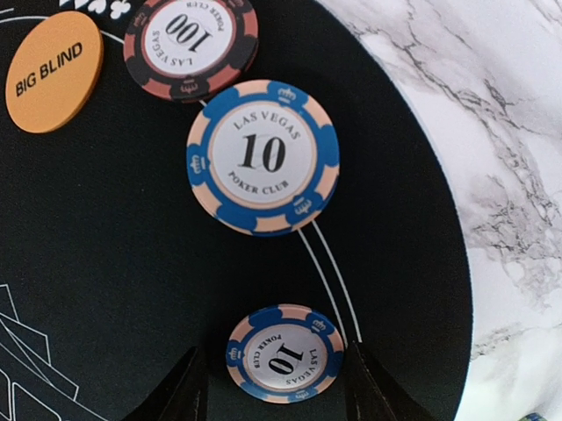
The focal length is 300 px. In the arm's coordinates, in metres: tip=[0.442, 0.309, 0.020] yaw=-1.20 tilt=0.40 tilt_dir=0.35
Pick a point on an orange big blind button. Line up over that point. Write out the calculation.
Orange big blind button: pixel (55, 66)
Where the gripper would land: (277, 361)
Offset right in the image ≈ -0.079 m
Offset up in the image ≈ 0.106 m
Image right, in the arm's axes = (cos(yaw), sin(yaw)) = (cos(-1.20), sin(-1.20)) = (0.362, -0.932)
Image up, in the arm's axes = (-sin(yaw), cos(yaw)) = (0.932, 0.362)
Move = offset right × image right + offset up × image up = -0.079 × (0.362, -0.932) + 0.106 × (0.932, 0.362) = (0.070, 0.112) m
New position = tip + move = (0.442, 0.309) + (0.070, 0.112) = (0.512, 0.421) m
Length of the move = √(0.070² + 0.112²) = 0.132 m
Lined up already (within 0.02 m)? 0.132 ≥ 0.02, so no
